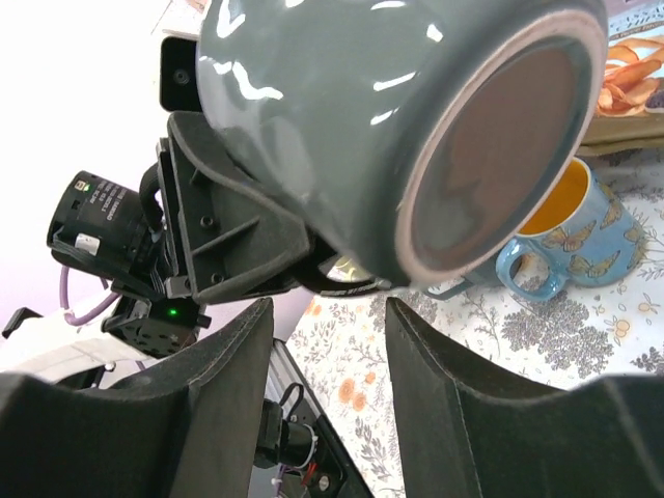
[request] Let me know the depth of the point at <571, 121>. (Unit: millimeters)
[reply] About 107 mm
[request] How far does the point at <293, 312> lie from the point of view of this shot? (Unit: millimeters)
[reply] About 912 mm
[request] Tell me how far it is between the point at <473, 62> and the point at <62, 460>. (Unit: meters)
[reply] About 0.079 m
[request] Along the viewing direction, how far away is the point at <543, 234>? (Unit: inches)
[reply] About 13.9 in
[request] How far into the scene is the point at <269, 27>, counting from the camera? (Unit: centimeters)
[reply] About 9.3 cm
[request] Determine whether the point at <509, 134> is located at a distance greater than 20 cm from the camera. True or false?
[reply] False
